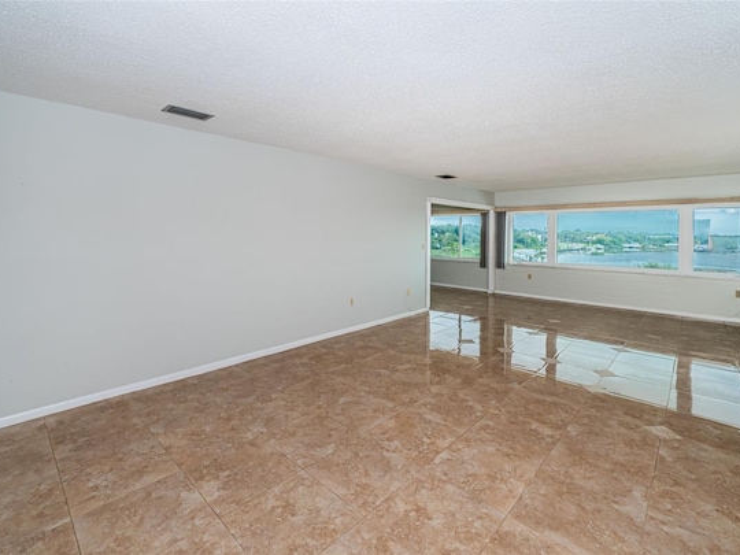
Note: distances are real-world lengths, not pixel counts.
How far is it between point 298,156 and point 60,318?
9.15 ft

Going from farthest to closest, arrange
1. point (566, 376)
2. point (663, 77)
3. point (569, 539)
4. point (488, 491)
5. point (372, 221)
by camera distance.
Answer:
point (372, 221), point (566, 376), point (663, 77), point (488, 491), point (569, 539)

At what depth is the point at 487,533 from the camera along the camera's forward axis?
5.59 ft

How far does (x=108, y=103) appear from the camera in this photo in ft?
9.15

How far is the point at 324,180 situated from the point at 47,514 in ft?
12.8

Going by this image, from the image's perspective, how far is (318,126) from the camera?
3.38 m

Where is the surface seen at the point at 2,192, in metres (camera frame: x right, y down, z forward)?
(-2.58, -0.60, 2.57)

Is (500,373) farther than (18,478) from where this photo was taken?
Yes

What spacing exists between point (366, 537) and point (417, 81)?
8.37 feet

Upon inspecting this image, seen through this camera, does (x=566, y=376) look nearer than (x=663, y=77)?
No

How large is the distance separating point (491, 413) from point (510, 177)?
14.7 feet

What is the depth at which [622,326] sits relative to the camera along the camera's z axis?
5566 mm

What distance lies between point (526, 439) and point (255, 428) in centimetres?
186

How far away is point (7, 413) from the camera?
105 inches

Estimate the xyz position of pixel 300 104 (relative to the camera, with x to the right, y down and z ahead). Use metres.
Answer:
(-0.53, -1.31, 2.82)

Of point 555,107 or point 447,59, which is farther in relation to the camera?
point 555,107

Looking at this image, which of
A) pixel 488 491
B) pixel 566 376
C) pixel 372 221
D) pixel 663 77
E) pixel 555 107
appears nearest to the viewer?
pixel 488 491

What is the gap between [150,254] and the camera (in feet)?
10.8

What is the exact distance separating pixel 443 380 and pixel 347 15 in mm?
2923

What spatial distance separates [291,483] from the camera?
2.05m

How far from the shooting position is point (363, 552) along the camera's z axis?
5.21 feet

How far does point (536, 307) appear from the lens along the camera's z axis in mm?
6956

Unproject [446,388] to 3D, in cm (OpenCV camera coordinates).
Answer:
(67, 98, 332)
